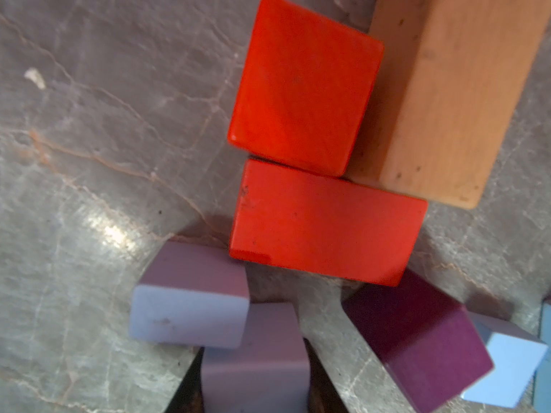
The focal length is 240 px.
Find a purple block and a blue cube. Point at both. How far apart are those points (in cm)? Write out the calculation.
Purple block: at (415, 326), depth ≈ 7.4 cm
Blue cube: at (515, 348), depth ≈ 9.6 cm
Difference across the image ≈ 5.8 cm
Depth difference = 9.6 - 7.4 = 2.2 cm
Total distance = √(difference across the image² + depth difference²) = √(5.8² + 2.2²) = 6.2 cm
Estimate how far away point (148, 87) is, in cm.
7.6
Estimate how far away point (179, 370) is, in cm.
9.9
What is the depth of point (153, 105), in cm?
7.7
